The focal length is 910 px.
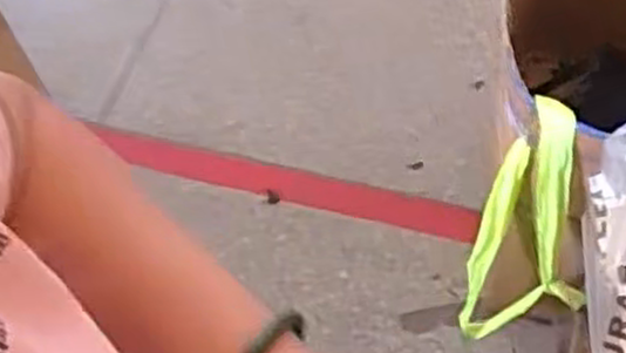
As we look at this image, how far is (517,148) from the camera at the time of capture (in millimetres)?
950

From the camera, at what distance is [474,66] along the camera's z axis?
5.018ft

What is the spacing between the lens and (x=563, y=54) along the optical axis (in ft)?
4.84

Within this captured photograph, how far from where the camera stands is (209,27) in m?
1.63

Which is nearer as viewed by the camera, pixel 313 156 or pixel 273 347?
pixel 273 347

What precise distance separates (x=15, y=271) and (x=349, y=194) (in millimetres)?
1140

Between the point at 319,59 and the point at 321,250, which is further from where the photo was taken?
the point at 319,59

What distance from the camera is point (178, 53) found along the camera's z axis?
1.60m

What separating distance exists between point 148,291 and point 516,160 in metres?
0.60

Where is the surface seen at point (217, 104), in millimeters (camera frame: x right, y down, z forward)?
(-158, -120, 1529)

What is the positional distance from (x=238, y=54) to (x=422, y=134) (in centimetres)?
36.0

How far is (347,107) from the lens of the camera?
152.5 centimetres

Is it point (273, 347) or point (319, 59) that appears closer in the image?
point (273, 347)

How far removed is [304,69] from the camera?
1568 mm

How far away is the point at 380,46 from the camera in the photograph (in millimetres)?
1591

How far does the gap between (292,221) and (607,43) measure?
0.58m

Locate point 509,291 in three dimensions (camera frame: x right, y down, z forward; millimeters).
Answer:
(260, 152, 1182)

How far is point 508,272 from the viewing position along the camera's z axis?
46.82 inches

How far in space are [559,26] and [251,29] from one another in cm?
53.7

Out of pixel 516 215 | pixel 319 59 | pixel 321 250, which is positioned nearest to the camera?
pixel 516 215

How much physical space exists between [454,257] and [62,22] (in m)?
0.83

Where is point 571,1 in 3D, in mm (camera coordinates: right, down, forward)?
(407, -275, 1392)

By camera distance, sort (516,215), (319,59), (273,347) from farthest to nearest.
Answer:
1. (319,59)
2. (516,215)
3. (273,347)
